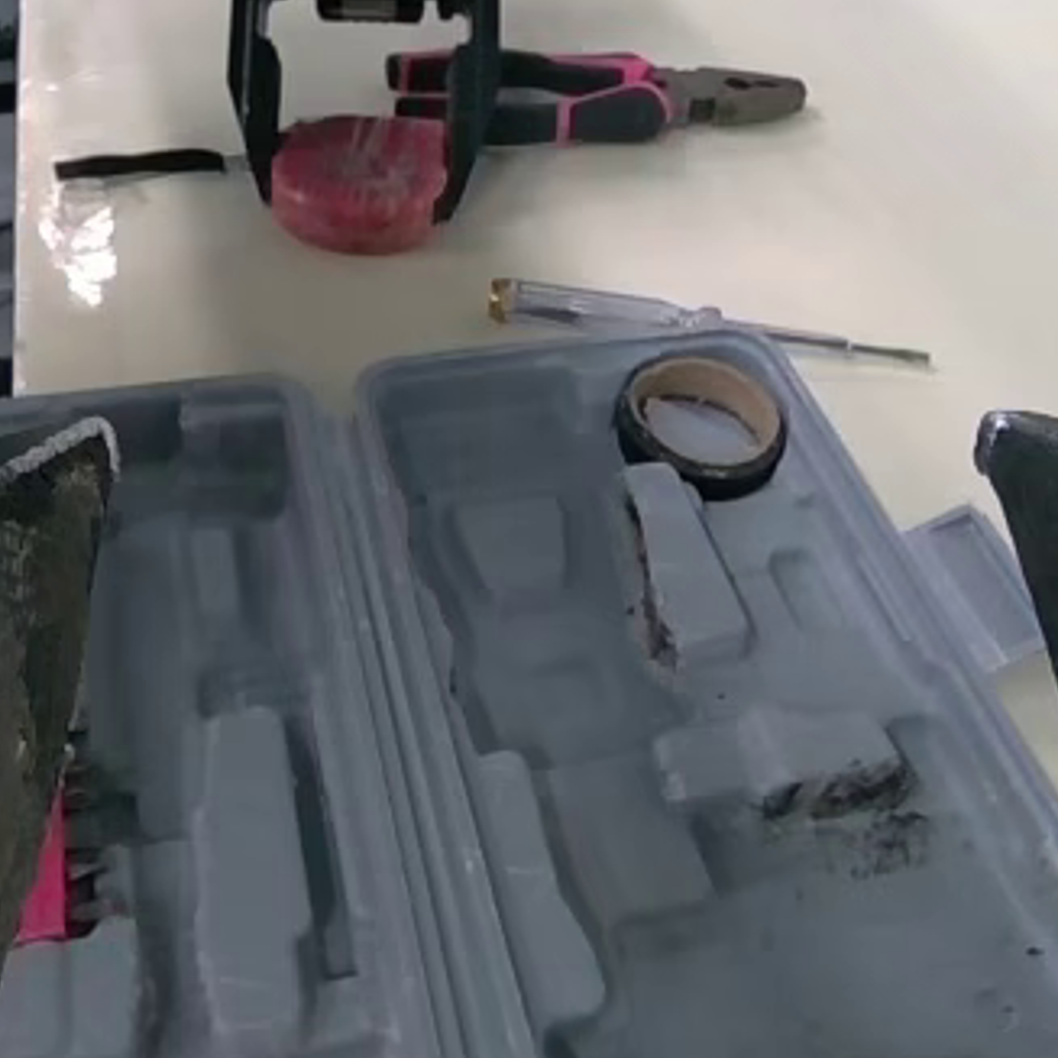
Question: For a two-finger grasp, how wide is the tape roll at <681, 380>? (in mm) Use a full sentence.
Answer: Edge to edge, the tape roll at <681, 380> spans 43 millimeters.

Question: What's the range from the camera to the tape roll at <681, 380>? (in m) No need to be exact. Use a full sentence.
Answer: The z-distance from the camera to the tape roll at <681, 380> is 0.34 meters.

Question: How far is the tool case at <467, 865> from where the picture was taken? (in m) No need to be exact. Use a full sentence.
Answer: From where the picture was taken, the tool case at <467, 865> is about 0.23 meters away.

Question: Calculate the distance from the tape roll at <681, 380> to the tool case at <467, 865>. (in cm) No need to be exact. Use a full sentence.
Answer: The straight-line distance between the tape roll at <681, 380> and the tool case at <467, 865> is 15 centimeters.

